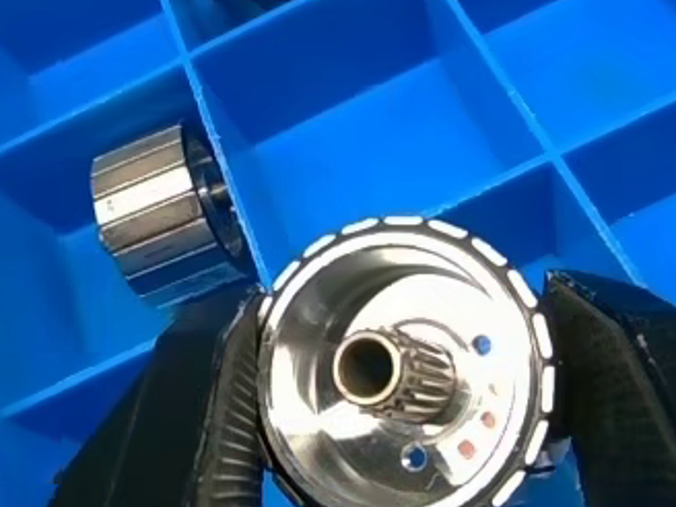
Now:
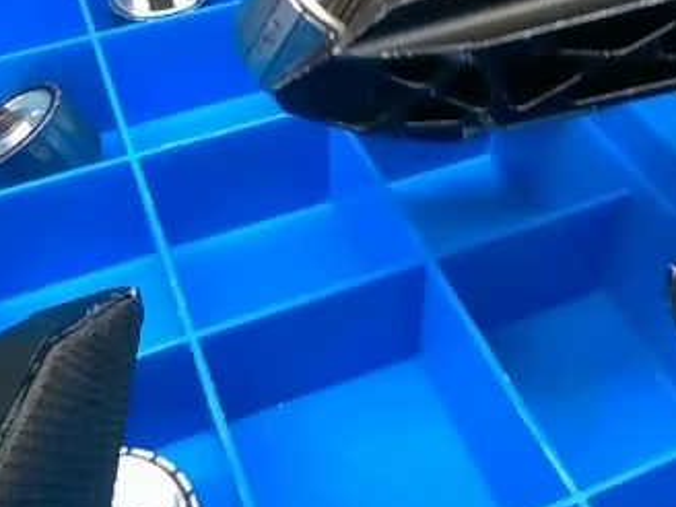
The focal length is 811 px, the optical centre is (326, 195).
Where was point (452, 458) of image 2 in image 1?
out of view
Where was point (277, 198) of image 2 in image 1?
out of view
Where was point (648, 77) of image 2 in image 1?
out of view
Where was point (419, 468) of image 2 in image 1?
out of view
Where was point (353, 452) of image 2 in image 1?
out of view
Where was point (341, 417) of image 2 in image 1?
out of view
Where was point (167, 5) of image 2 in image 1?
out of view
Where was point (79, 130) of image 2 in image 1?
out of view
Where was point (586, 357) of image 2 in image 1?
out of view
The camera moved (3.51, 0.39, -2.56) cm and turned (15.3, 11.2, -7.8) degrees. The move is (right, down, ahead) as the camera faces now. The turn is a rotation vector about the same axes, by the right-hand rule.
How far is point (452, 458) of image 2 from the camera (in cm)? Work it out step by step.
Same point in image 1: out of view, so can't triangulate
Depth by eye ≈ 17.0 cm
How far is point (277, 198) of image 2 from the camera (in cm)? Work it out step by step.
Same point in image 1: out of view, so can't triangulate
Depth by eye ≈ 21.4 cm
